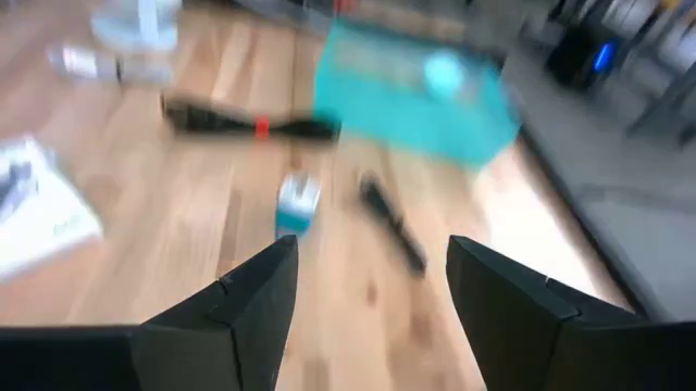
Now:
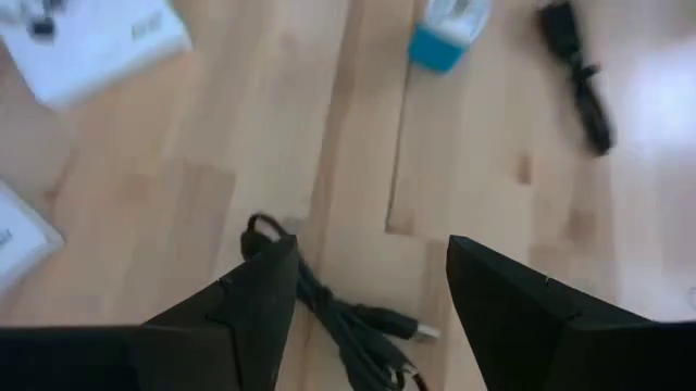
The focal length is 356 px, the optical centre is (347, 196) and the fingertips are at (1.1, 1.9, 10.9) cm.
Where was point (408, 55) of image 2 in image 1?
[275, 229]
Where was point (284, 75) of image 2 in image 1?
[179, 252]
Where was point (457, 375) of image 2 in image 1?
out of view
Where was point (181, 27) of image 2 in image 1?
[95, 224]
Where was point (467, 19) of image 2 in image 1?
[306, 200]
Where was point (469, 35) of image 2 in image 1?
[311, 210]
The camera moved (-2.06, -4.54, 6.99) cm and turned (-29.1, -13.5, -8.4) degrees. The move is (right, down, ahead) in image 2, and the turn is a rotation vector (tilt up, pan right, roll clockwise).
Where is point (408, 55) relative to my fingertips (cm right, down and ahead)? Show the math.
Same point in image 1: (275, 229)
Lens distortion: small
Corrected for the turn = (275, 229) rotated by (29.1, 13.5, 8.4) degrees = (369, 34)
Shift in x = 369 − 408 = -39 px
Pixels from centre = 369 − 347 = 22 px
Depth = (focal length × move right − pixels from centre × move ahead) ÷ shift = (356 × (-2.06) − 22 × 6.99) ÷ (-39) = (-733.36 − 153.78) ÷ (-39) = -887.14 ÷ (-39) = 22.7 cm
Right of the camera = (x − centre x) × depth ÷ focal length = (408 − 347) × 22.7 ÷ 356 = 3.9 cm
Down from the camera = (y − centre y) × depth ÷ focal length = (55 − 196) × 22.7 ÷ 356 = -9.0 cm
Offset = (right, down, depth) − fingertips = (3.9, -9.0, 22.7) − (1.1, 1.9, 10.9) = (2.8, -10.9, 11.8) cm
Between the fingers? no
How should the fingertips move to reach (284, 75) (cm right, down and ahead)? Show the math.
Same point in image 1: (179, 252)
Lens distortion: small, but there's too little parallax to triangulate reliably
Depth ≈ 21.5 cm
Right of the camera = (x − centre x) × depth ÷ focal length = (284 − 347) × 21.5 ÷ 356 = -3.8 cm
Down from the camera = (y − centre y) × depth ÷ focal length = (75 − 196) × 21.5 ÷ 356 = -7.3 cm
Offset = (right, down, depth) − fingertips = (-3.8, -7.3, 21.5) − (1.1, 1.9, 10.9) = (-4.9, -9.2, 10.6) cm
Between the fingers? no
